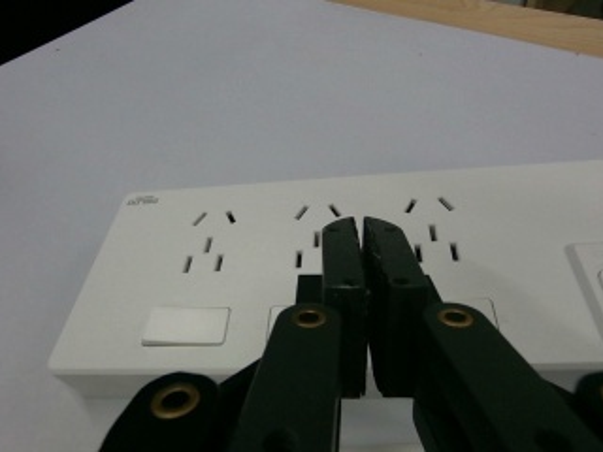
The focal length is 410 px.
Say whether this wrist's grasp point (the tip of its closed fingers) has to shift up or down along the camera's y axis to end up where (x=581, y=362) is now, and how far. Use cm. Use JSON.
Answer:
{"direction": "down", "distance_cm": 3.3}

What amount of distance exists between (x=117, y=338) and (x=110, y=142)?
0.165 m

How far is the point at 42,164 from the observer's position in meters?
0.265

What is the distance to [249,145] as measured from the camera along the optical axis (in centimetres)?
24.2

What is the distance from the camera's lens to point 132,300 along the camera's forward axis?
155mm

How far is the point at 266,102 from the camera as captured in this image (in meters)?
0.268

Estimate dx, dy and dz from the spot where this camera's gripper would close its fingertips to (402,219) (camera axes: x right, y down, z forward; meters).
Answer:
(0.024, -0.009, 0.045)

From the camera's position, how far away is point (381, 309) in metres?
0.077

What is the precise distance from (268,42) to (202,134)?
0.379ft

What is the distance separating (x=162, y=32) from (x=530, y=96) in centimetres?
30.5

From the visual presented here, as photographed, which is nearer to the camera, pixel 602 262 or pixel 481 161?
pixel 602 262

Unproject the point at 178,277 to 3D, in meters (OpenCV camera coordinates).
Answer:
(-0.046, 0.020, 0.158)

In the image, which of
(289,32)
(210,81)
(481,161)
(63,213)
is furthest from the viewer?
(289,32)

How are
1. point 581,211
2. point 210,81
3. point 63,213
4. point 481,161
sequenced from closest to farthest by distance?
point 581,211, point 481,161, point 63,213, point 210,81

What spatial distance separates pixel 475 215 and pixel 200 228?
109mm

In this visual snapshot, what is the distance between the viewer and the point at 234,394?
2.48 inches

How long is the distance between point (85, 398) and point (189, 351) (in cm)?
5.5

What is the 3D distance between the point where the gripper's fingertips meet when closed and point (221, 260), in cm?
6.8

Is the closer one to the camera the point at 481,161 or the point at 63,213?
the point at 481,161

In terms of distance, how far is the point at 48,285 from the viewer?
0.199 m

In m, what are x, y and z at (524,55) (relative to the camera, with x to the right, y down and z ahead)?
(0.144, -0.110, 0.255)

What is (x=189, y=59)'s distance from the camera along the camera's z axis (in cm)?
32.5

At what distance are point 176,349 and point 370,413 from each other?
6.7 cm

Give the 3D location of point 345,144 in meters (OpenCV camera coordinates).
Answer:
(0.025, -0.046, 0.228)

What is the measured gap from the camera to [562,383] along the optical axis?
118 mm

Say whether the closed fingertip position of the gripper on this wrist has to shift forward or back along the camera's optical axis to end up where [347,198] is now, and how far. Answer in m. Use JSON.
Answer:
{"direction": "forward", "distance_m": 0.057}

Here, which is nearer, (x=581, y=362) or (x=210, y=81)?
(x=581, y=362)
